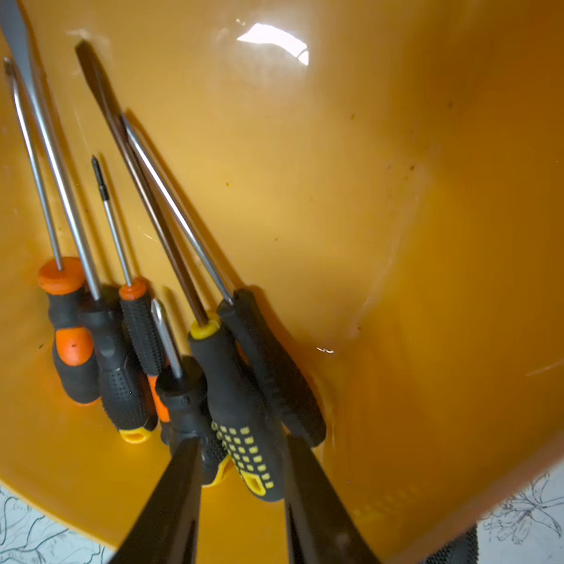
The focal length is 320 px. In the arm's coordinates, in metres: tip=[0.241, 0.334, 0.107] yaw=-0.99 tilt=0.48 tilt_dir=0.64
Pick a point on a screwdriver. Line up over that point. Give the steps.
Screwdriver: at (182, 388)
Going straight down, the gripper lands at: (246, 406)
Gap right in the picture ≈ -0.028 m
Gap up in the picture ≈ 0.004 m
Picture right, in the arm's axes = (cos(yaw), sin(yaw)) = (cos(-0.99), sin(-0.99)) = (0.549, -0.836)
Picture up, in the arm's axes = (-sin(yaw), cos(yaw)) = (0.836, 0.549)
Move = gap right * picture right + gap up * picture up = -0.028 * (0.549, -0.836) + 0.004 * (0.836, 0.549) = (-0.012, 0.026) m
Goal = tip + move = (0.241, 0.334) + (-0.012, 0.026) = (0.229, 0.360) m
Distance to move = sqrt((-0.012)^2 + 0.026^2) = 0.029 m
Lined up to begin with (within 0.02 m)? 0.029 >= 0.02, so no
